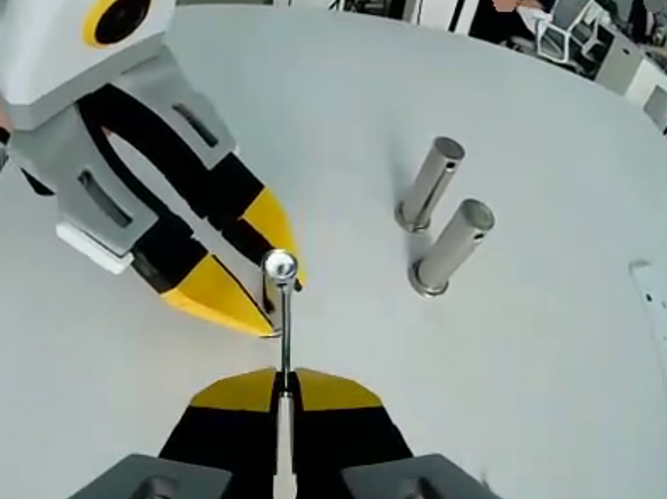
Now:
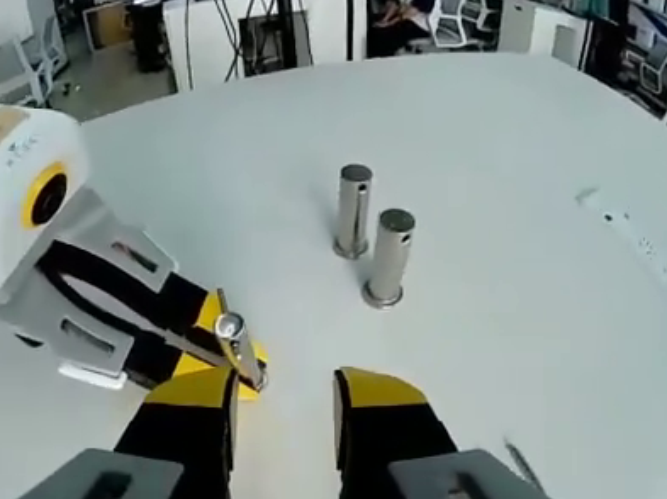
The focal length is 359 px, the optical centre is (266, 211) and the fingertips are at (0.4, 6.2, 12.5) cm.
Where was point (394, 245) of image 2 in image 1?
[464, 238]
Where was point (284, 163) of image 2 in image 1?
[371, 110]
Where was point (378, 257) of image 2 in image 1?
[441, 242]
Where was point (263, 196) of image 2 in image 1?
[342, 135]
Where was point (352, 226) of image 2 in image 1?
[423, 199]
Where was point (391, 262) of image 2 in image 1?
[451, 252]
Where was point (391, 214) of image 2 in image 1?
[476, 206]
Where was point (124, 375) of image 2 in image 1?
[130, 258]
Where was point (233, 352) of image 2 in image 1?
[277, 292]
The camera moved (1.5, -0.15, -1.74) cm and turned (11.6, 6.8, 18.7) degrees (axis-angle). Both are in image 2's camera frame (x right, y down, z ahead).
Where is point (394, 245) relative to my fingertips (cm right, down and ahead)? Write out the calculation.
In image 1: (464, 238)
Lens distortion: too large to triangulate
Depth ≈ 17.8 cm
Right of the camera ≈ 6.7 cm
Down from the camera ≈ 1.8 cm
Offset = (right, down, depth) - fingertips = (6.7, 1.8, 17.8) - (0.4, 6.2, 12.5) = (6.3, -4.4, 5.3) cm
Between the fingers? no
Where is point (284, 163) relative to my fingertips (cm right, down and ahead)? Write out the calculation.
In image 1: (371, 110)
Lens distortion: too large to triangulate
Depth ≈ 34.5 cm
Right of the camera = (x - centre x) * depth / focal length = (284 - 266) * 34.5 / 359 = 1.7 cm
Down from the camera = (y - centre y) * depth / focal length = (163 - 211) * 34.5 / 359 = -4.6 cm
Offset = (right, down, depth) - fingertips = (1.7, -4.6, 34.5) - (0.4, 6.2, 12.5) = (1.3, -10.8, 22.0) cm
Between the fingers? no
